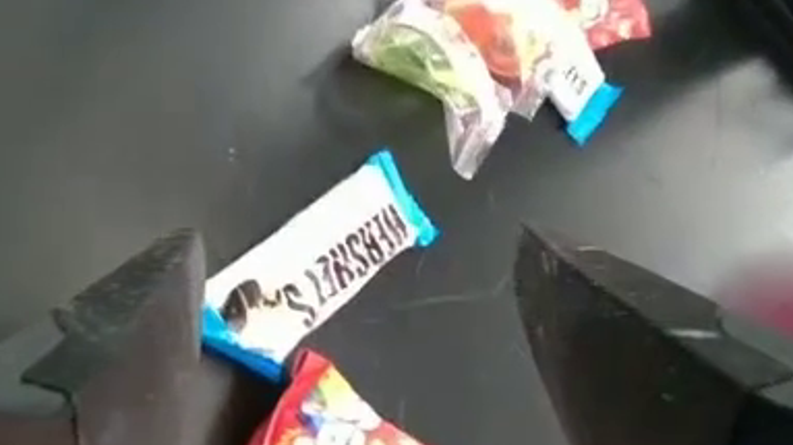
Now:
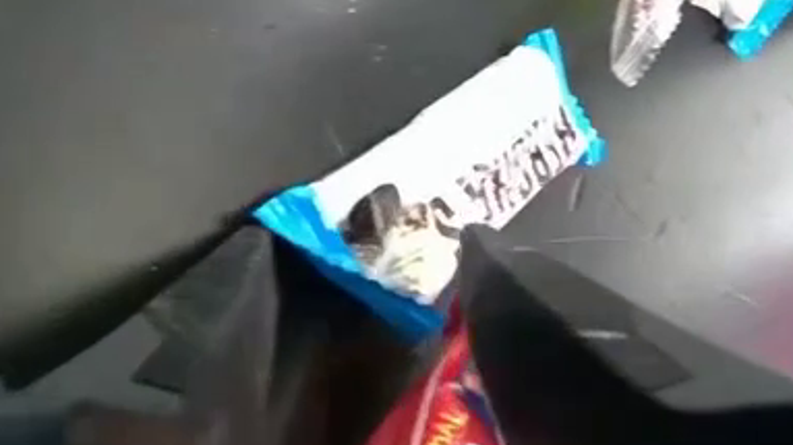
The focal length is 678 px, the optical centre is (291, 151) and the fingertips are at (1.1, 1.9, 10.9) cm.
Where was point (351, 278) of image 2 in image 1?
[223, 344]
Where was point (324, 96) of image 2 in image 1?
[213, 221]
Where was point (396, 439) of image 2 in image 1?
[258, 440]
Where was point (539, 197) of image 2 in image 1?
[381, 274]
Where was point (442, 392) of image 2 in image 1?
[285, 414]
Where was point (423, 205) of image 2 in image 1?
[278, 291]
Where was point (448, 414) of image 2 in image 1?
[288, 429]
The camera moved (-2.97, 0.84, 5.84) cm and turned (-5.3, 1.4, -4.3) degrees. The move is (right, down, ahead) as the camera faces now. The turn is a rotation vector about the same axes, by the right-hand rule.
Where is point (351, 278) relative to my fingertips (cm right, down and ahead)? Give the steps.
In image 1: (223, 344)
Lens distortion: small
Corrected for the turn = (223, 344) rotated by (5.3, -1.4, 4.3) degrees = (196, 272)
Disparity in x = 196 - 351 = -155 px
Pixels from centre = 196 - 291 = -95 px
Depth = (focal length · move right - pixels from centre · move ahead) / disparity = (678 · (-2.97) - (-95) · 5.84) / (-155) = (-2013.66 - (-554.8)) / (-155) = -1458.86 / (-155) = 9.4 cm
Right of the camera = (x - centre x) · depth / focal length = (351 - 291) · 9.4 / 678 = 0.8 cm
Down from the camera = (y - centre y) · depth / focal length = (278 - 151) · 9.4 / 678 = 1.8 cm
From the fingertips = (right, down, depth) - fingertips = (0.8, 1.8, 9.4) - (1.1, 1.9, 10.9) = (-0.3, -0.1, -1.5) cm
If I closed now, would that point be between the fingertips? yes
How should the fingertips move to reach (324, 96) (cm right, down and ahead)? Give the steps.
In image 1: (213, 221)
Lens distortion: small
Corrected for the turn = (213, 221) rotated by (5.3, -1.4, 4.3) degrees = (194, 152)
Disparity in x = 194 - 324 = -130 px
Pixels from centre = 194 - 291 = -97 px
Depth = (focal length · move right - pixels from centre · move ahead) / disparity = (678 · (-2.97) - (-97) · 5.84) / (-130) = (-2013.66 - (-566.48)) / (-130) = -1447.18 / (-130) = 11.1 cm
Right of the camera = (x - centre x) · depth / focal length = (324 - 291) · 11.1 / 678 = 0.5 cm
Down from the camera = (y - centre y) · depth / focal length = (96 - 151) · 11.1 / 678 = -0.9 cm
From the fingertips = (right, down, depth) - fingertips = (0.5, -0.9, 11.1) - (1.1, 1.9, 10.9) = (-0.6, -2.8, 0.2) cm
If I closed now, would that point be between the fingertips? no
